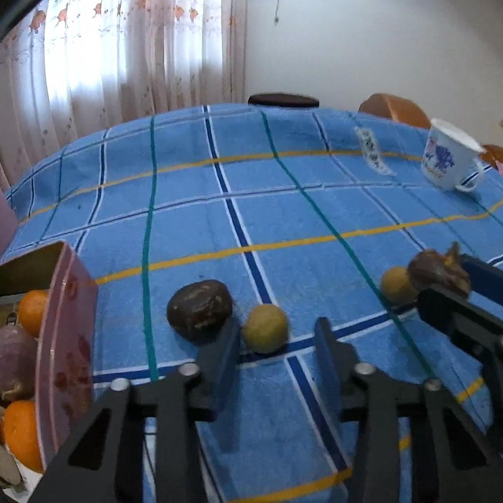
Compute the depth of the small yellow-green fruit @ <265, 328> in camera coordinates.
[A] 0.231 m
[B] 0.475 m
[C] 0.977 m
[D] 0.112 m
D
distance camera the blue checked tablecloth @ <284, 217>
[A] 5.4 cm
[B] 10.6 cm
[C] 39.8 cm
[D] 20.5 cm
D
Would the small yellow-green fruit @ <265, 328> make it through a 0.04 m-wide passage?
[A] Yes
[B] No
A
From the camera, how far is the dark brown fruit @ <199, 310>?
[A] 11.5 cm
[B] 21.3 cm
A
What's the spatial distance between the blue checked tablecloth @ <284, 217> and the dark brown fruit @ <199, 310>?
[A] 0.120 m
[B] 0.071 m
A
